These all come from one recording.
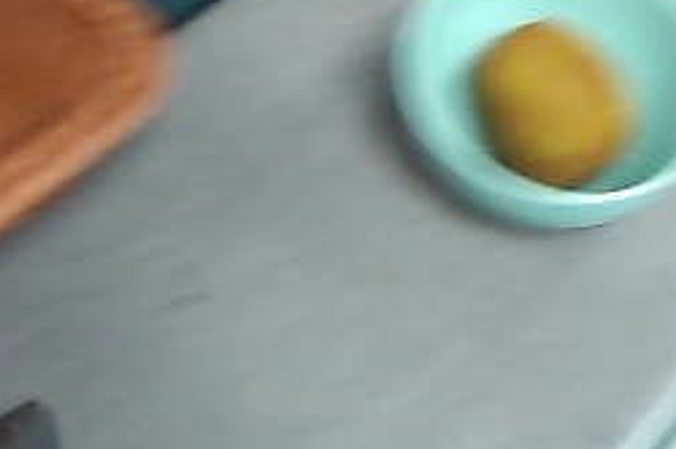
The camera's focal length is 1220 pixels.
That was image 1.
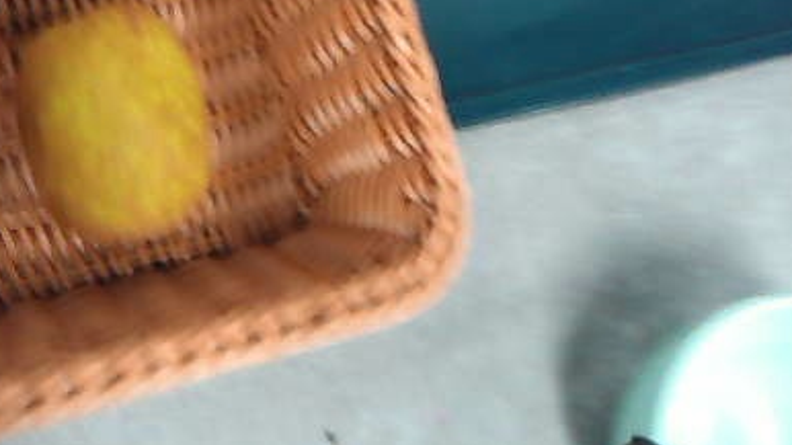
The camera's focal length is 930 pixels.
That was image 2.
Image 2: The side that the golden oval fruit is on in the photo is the left.
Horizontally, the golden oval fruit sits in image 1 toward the right.
